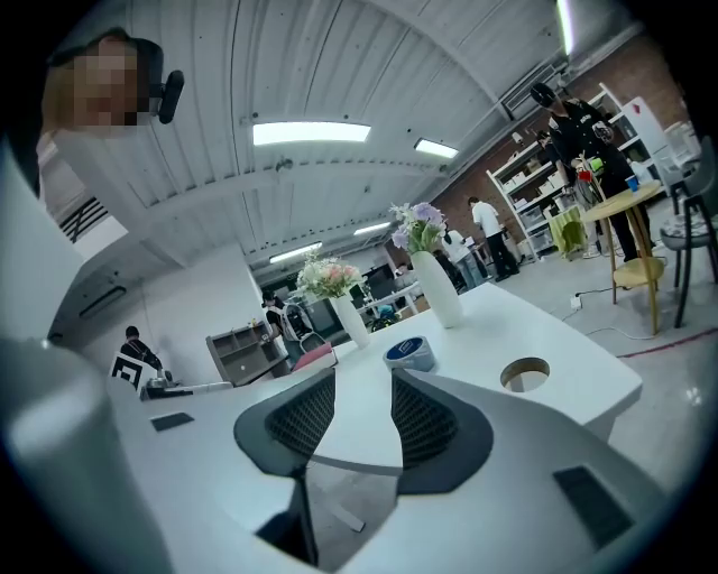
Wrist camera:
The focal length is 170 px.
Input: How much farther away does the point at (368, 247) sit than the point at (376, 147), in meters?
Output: 2.96
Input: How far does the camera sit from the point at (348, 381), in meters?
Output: 0.39
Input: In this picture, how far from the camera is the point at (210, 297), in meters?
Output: 2.22
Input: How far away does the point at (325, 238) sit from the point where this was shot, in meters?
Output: 4.11
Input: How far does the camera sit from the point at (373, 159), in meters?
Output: 2.48
